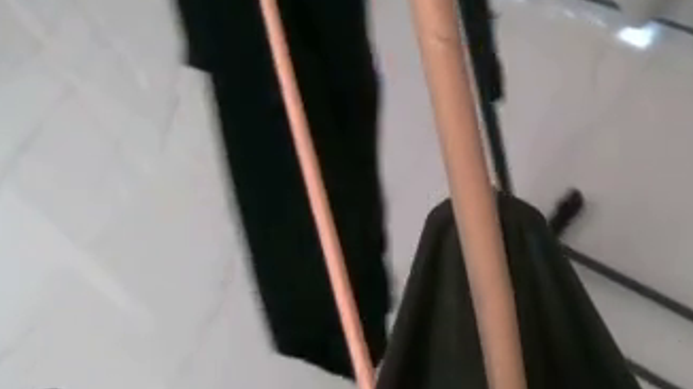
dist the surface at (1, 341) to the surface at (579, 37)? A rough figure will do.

1.5 meters

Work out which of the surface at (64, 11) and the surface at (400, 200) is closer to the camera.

the surface at (400, 200)

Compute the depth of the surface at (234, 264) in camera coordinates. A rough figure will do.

1.5 meters

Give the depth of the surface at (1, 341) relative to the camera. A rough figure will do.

1.6 meters

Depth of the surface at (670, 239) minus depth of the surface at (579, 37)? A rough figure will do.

-0.4 meters

